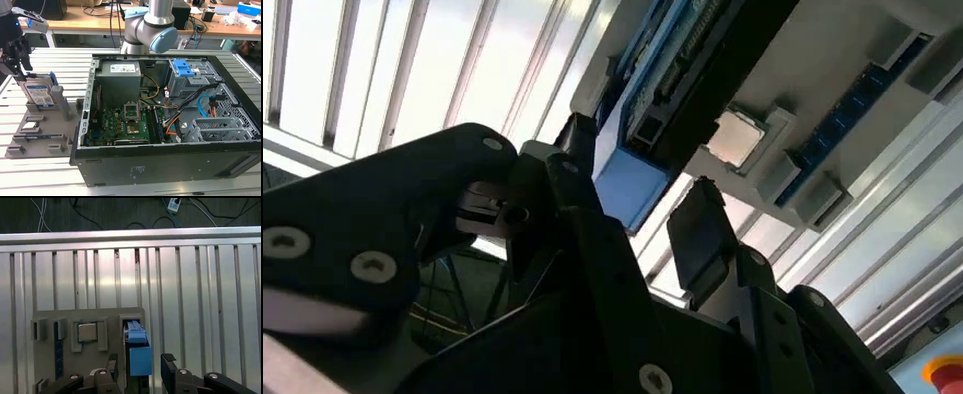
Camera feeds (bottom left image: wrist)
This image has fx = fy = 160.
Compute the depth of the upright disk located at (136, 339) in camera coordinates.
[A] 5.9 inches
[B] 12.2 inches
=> A
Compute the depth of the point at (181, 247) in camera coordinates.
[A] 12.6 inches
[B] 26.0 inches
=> A
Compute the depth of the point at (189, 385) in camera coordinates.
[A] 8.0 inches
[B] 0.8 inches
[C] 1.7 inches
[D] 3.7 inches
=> D
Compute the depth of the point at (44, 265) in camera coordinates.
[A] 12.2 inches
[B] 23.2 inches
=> A
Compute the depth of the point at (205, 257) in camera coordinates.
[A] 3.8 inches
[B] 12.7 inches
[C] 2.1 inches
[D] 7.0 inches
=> B
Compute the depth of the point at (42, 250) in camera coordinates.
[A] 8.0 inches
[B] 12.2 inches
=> B
